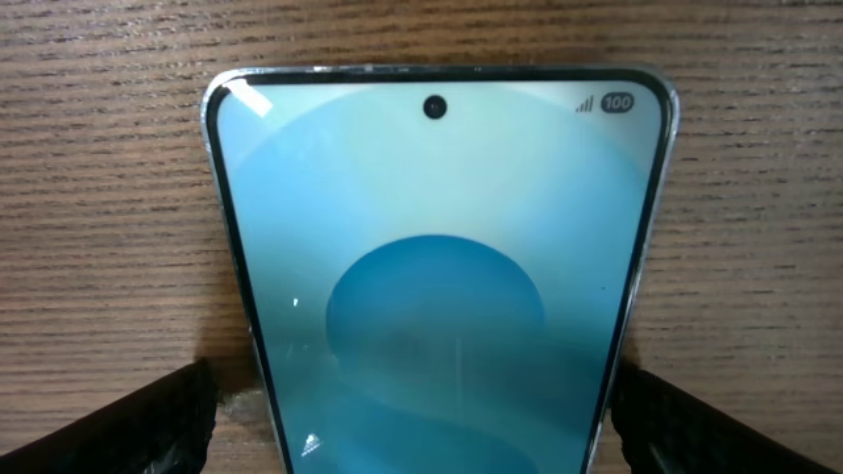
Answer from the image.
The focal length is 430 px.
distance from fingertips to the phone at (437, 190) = 0.049 m
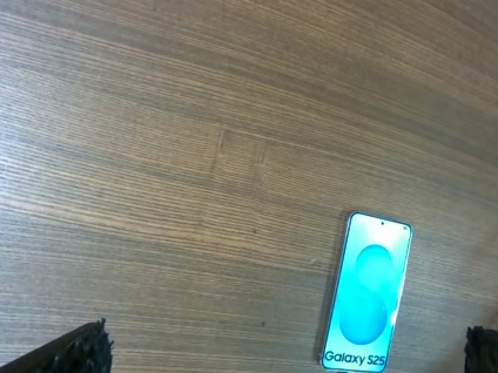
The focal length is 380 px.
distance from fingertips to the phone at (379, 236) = 0.277 m
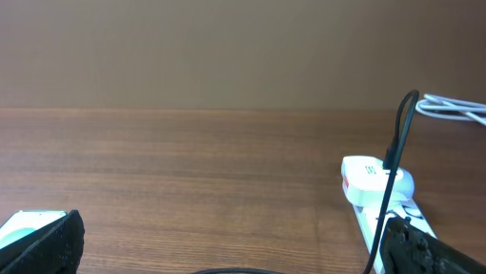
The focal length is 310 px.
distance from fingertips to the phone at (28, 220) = 0.359 m
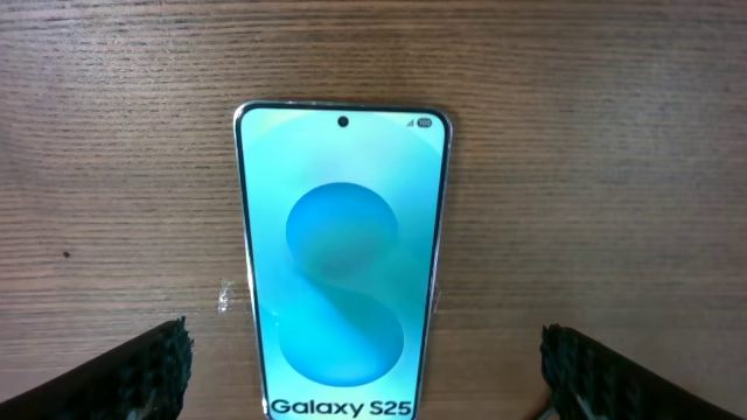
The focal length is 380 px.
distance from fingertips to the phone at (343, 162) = 0.060 m
